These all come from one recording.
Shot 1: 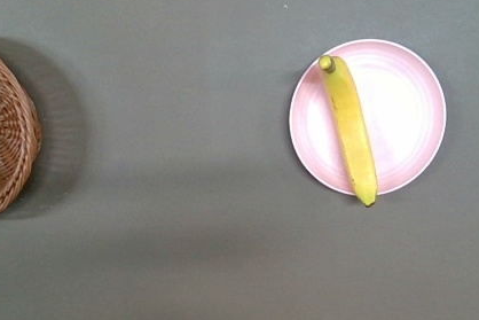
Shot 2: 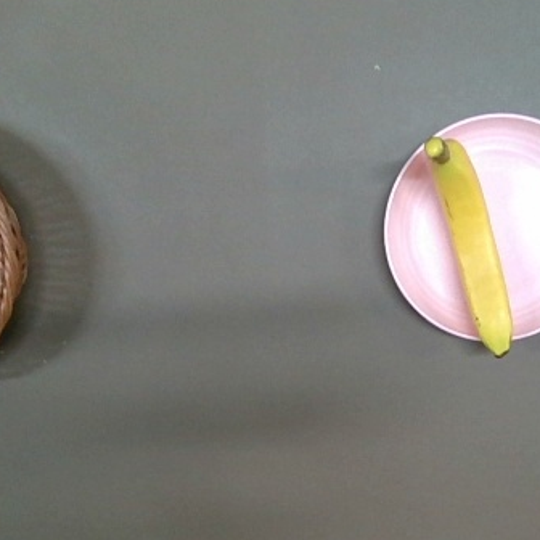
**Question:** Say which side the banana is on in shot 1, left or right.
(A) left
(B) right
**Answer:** (B) right

